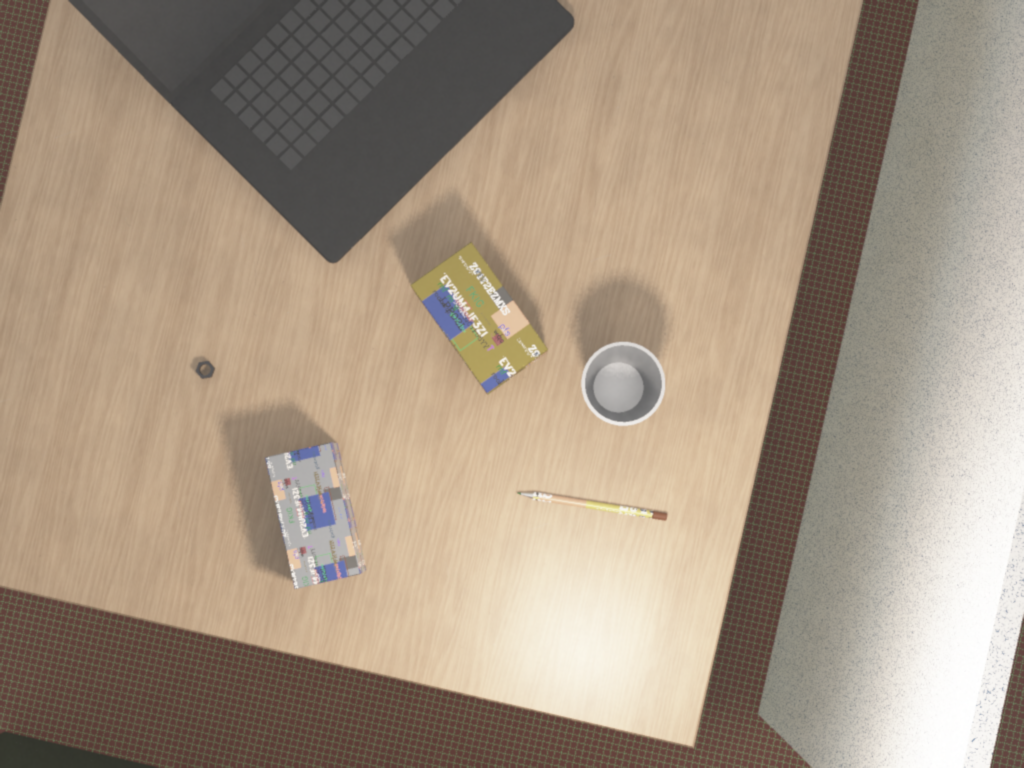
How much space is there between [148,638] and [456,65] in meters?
0.994

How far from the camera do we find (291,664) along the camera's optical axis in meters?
2.692

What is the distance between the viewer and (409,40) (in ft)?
6.725

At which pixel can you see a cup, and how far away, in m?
(623, 383), 2.044 m

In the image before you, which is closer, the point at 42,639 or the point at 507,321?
the point at 507,321

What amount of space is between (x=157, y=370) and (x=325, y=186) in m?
0.242

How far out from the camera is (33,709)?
2.690 m

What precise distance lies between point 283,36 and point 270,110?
73 millimetres

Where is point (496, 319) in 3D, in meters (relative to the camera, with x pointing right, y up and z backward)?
(-0.015, 0.061, -1.985)

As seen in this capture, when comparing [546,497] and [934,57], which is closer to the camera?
[546,497]

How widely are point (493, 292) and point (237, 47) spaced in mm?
353

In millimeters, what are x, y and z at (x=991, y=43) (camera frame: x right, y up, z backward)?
(486, 345, -2138)

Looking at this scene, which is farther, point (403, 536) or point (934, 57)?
point (934, 57)

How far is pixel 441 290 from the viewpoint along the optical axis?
1.986 metres

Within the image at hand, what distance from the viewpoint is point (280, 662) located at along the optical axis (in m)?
2.693

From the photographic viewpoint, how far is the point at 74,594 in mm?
2040

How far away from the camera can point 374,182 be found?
2.044 m

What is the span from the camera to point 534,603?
2.040 metres
